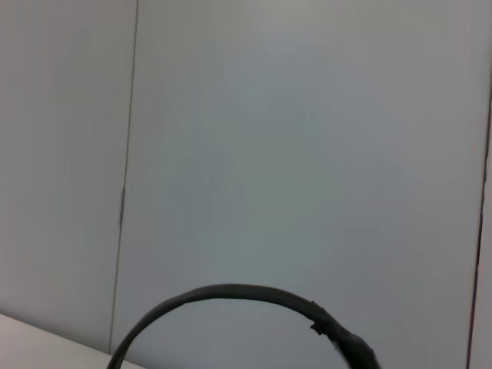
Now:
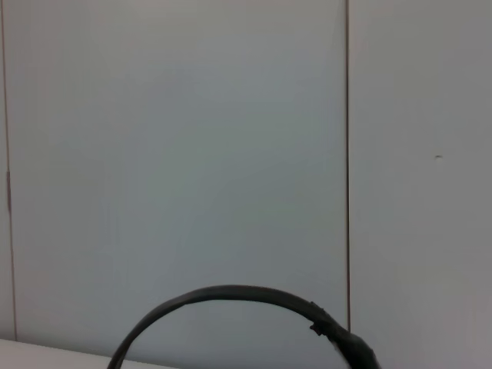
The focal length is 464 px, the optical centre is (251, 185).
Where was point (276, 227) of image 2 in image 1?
[390, 280]
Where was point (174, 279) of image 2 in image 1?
[272, 318]
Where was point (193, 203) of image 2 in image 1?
[301, 242]
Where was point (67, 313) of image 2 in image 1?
[162, 335]
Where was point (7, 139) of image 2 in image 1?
[127, 158]
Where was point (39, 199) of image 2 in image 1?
[149, 219]
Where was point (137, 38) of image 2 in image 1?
[263, 72]
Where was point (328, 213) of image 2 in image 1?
[454, 273]
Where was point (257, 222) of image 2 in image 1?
[369, 272]
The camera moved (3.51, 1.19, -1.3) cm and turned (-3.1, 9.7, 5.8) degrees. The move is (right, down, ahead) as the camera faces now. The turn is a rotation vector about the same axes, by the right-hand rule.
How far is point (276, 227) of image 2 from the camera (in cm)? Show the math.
In image 1: (390, 280)
Lens distortion: small
With the camera's turn undone = (390, 280) rotated by (3.1, -9.7, -5.8) degrees = (314, 241)
Shift in x = 314 - 276 = 38 px
Pixels from centre = 314 - 251 = 63 px
Depth = (focal length * move right - pixels from centre * move ahead) / shift = (464 * 3.51 - 63 * (-1.3)) / 38 = (1628.64 - (-81.9)) / 38 = 1710.54 / 38 = 45.0 cm
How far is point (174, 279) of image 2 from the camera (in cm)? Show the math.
In image 1: (272, 318)
Lens distortion: small
With the camera's turn undone = (272, 318) rotated by (3.1, -9.7, -5.8) degrees = (206, 293)
Shift in x = 206 - 174 = 32 px
Pixels from centre = 206 - 251 = -45 px
Depth = (focal length * move right - pixels from centre * move ahead) / shift = (464 * 3.51 - (-45) * (-1.3)) / 32 = (1628.64 - 58.5) / 32 = 1570.14 / 32 = 49.1 cm
